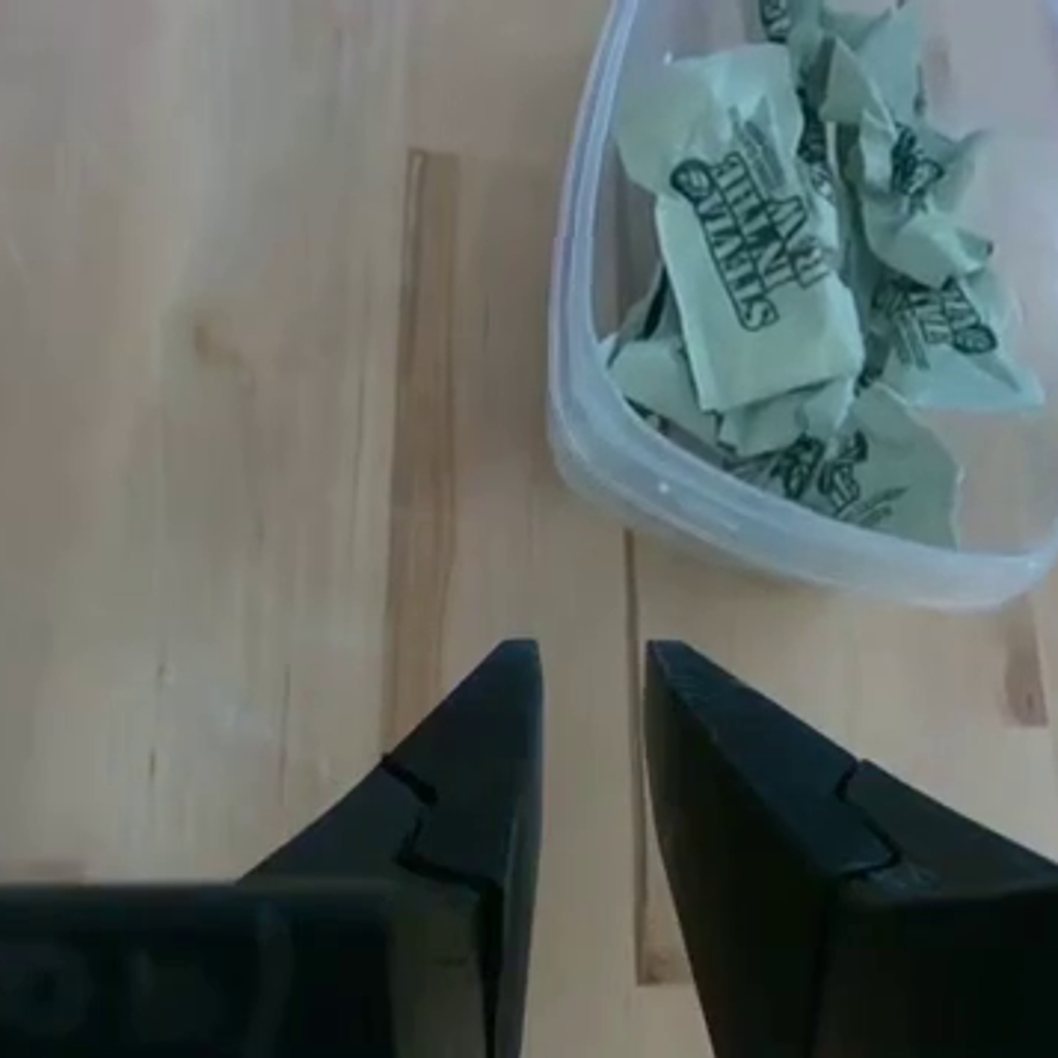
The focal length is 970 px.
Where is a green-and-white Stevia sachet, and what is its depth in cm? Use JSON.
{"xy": [715, 117], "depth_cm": 16.6}
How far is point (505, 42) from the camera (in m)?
0.205
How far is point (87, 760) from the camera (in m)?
0.148
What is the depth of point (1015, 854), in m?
0.063
